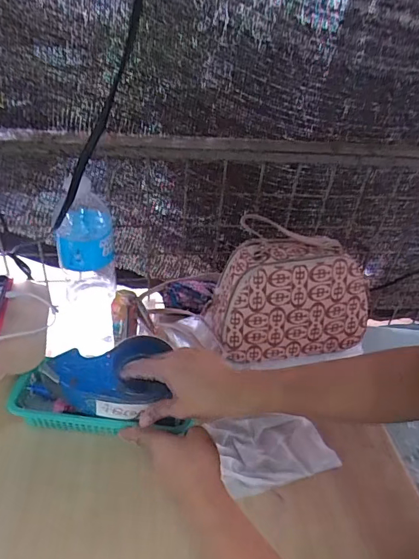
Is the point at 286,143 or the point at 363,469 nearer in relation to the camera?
the point at 363,469

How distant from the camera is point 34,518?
454mm

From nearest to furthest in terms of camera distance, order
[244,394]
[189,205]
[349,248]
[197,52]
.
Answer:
[244,394]
[197,52]
[189,205]
[349,248]

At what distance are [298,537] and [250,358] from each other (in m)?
0.23

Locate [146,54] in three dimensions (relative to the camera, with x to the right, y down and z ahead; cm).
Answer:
(-7.5, -26.8, 50.4)

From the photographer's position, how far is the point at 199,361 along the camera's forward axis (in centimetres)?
45.1

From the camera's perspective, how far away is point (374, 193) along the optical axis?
728mm

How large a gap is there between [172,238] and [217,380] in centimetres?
31.2

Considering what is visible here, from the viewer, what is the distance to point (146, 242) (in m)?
0.69

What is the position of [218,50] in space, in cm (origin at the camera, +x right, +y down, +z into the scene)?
(1.2, -29.4, 54.0)

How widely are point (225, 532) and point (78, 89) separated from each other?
18.98 inches

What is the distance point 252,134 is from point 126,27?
0.22 m

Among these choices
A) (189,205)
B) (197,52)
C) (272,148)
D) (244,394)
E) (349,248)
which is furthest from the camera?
(349,248)

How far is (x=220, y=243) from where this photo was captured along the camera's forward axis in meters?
0.72

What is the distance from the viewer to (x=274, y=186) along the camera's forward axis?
26.89 inches

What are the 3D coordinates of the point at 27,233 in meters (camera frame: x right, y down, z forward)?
(-0.277, -0.070, 0.643)

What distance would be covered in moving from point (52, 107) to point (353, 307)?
485 millimetres

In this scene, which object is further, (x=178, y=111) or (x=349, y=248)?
(x=349, y=248)

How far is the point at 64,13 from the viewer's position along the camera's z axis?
1.461ft

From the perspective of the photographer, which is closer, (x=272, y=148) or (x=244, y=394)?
(x=244, y=394)

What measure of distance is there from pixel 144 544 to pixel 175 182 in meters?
0.46

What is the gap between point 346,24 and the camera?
61.9 cm

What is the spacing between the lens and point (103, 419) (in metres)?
0.51
